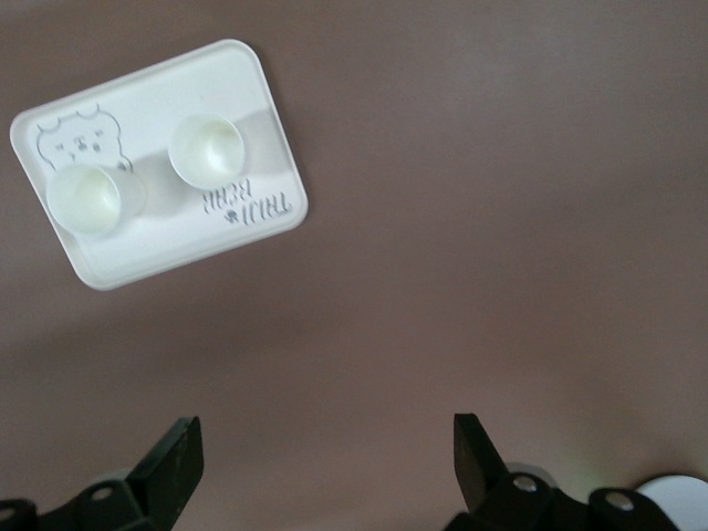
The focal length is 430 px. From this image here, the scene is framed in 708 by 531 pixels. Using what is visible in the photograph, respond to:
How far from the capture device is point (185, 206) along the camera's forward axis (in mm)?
525

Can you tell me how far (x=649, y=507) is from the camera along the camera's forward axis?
0.09 meters

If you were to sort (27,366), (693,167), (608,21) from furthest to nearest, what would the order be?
1. (27,366)
2. (693,167)
3. (608,21)

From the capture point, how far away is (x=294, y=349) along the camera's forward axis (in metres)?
0.57

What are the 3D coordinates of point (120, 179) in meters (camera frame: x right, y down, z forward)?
(-0.252, -0.093, 0.453)

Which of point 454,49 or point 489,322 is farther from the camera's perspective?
point 489,322

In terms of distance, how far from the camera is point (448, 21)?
0.48 meters

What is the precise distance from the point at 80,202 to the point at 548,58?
55.1 cm

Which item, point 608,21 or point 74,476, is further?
point 74,476

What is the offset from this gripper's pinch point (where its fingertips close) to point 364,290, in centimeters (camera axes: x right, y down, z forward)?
(2.1, -3.0, 39.0)

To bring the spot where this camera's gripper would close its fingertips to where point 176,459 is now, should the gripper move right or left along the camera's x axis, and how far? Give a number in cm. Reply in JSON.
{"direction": "left", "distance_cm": 4.3}

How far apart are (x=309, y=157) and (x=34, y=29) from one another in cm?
33.6

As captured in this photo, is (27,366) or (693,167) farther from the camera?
(27,366)

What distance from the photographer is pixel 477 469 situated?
0.12 metres

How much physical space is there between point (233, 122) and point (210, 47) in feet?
0.27

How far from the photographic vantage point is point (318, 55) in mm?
485

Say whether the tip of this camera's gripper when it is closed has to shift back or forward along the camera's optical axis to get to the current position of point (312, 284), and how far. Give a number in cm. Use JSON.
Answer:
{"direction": "forward", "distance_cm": 38.9}

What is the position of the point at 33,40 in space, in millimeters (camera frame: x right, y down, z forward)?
(-365, -257, 481)

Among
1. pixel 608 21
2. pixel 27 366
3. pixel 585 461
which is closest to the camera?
pixel 608 21

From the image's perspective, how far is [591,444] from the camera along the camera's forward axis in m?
0.61

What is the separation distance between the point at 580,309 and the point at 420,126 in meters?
0.32

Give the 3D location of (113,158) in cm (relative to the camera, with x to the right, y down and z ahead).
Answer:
(-29.3, -13.1, 51.1)

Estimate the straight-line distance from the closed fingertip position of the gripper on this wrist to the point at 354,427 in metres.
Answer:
0.47

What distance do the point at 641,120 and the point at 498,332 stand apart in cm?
30.7

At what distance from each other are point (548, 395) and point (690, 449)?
0.766 ft

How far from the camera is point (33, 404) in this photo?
0.59 m

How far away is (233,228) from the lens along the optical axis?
0.53m
